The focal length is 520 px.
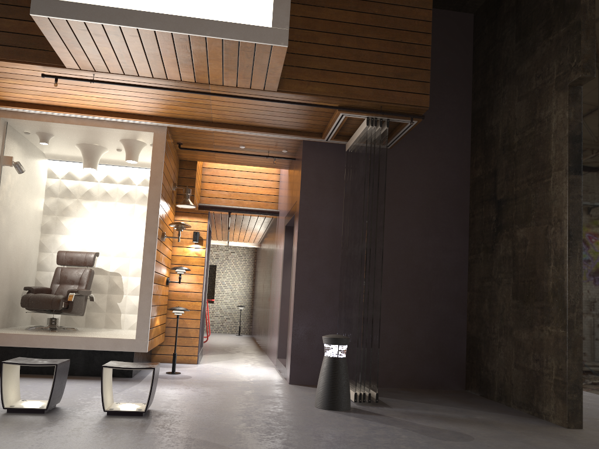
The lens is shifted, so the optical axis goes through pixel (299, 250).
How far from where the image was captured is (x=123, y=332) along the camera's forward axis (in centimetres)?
694

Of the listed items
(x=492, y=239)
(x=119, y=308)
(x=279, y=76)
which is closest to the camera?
(x=279, y=76)

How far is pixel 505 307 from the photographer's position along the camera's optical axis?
5.79 m

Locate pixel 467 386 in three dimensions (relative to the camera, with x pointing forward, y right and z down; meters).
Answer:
(6.55, 2.12, 1.73)

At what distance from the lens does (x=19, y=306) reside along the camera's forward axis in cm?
692

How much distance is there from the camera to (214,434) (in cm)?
375

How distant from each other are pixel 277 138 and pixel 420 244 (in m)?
2.29

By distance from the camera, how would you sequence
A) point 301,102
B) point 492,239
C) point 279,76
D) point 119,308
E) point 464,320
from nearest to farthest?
point 279,76 < point 301,102 < point 492,239 < point 464,320 < point 119,308

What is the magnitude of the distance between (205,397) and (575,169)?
4177 mm

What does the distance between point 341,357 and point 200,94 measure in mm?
2927

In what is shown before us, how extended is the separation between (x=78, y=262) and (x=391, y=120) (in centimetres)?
459

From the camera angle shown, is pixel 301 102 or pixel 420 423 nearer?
pixel 420 423

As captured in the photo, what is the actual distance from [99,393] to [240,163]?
4111 mm

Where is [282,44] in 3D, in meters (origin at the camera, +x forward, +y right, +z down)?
(4.24, -0.14, -1.68)

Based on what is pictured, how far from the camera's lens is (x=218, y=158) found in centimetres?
770

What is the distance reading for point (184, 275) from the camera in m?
7.79

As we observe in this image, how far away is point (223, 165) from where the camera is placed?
372 inches

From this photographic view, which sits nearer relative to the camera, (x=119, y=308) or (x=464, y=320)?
(x=464, y=320)

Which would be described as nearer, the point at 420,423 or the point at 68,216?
the point at 420,423

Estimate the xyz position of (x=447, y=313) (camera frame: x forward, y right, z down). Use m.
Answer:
(6.66, 1.91, 0.81)

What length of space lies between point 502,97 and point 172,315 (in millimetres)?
5357

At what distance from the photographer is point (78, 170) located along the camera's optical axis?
7.67 m

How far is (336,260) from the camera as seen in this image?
6.52 meters
